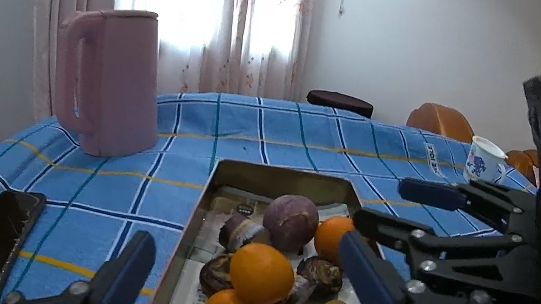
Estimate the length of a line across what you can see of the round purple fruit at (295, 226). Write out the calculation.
Physical size ≈ 4.7 cm
Opposite edges: (267, 207), (312, 237)
Apparent size = sqrt((312 - 267)^2 + (237 - 207)^2) = 54 px
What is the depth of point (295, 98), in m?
2.49
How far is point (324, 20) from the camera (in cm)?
229.7
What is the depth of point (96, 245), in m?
0.19
